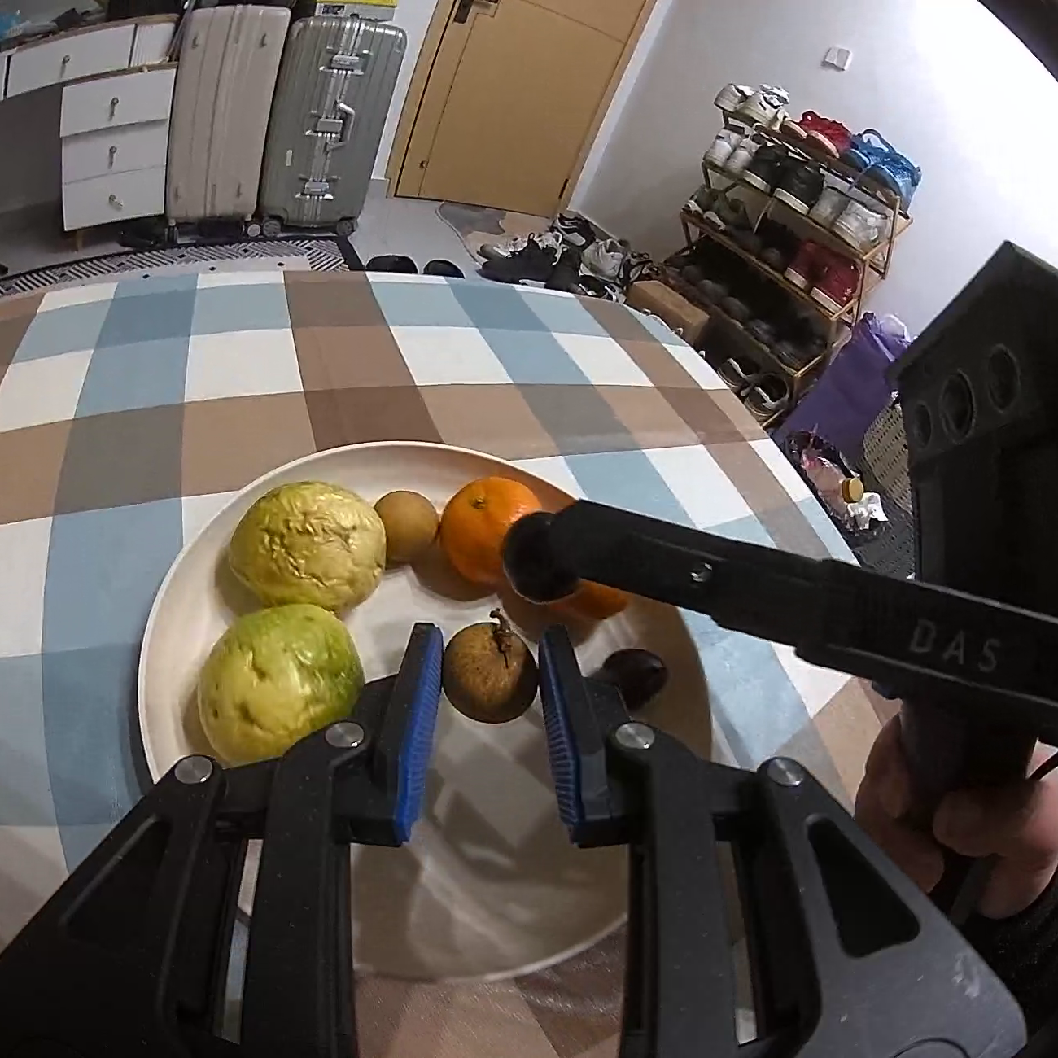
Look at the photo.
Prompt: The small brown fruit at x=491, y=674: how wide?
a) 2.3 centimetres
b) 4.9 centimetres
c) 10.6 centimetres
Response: a

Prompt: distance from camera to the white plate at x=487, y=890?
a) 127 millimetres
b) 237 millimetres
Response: a

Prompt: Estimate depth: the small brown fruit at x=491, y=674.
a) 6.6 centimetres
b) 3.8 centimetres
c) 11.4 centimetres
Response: c

